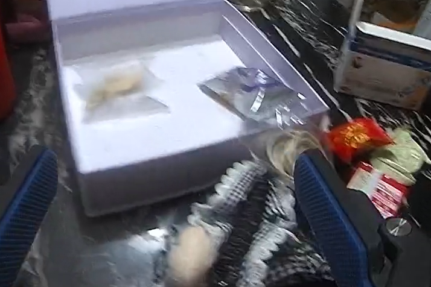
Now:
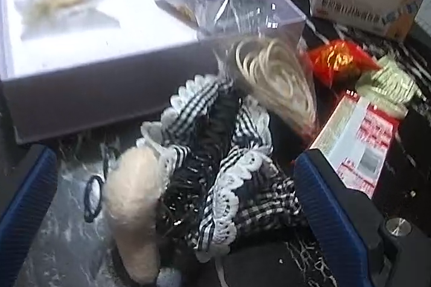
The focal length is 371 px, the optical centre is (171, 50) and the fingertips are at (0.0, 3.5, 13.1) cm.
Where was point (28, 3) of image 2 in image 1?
[88, 89]
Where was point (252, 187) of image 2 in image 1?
[278, 254]
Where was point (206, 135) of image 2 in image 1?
[244, 215]
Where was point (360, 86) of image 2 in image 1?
[374, 158]
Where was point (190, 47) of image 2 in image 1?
[229, 143]
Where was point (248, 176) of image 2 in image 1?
[275, 248]
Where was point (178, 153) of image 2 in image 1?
[223, 231]
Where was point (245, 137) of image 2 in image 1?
[274, 215]
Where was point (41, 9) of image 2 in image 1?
[100, 96]
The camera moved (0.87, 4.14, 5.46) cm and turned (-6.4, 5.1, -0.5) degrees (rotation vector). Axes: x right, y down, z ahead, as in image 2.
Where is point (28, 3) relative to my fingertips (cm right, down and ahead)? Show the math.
Match in image 1: (88, 89)
Lens distortion: too large to triangulate
Depth ~ 33.3 cm
Right of the camera ~ -13.6 cm
Down from the camera ~ -4.5 cm
Offset = (right, down, depth) - fingertips = (-13.6, -4.5, 33.3) - (0.0, 3.5, 13.1) = (-13.6, -8.0, 20.2) cm
Between the fingers? no
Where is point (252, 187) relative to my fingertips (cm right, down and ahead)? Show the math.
Match in image 1: (278, 254)
Lens distortion: too large to triangulate
Depth ~ 18.1 cm
Right of the camera ~ 4.2 cm
Down from the camera ~ 7.1 cm
Offset = (right, down, depth) - fingertips = (4.2, 7.1, 18.1) - (0.0, 3.5, 13.1) = (4.2, 3.6, 5.0) cm
Between the fingers? no
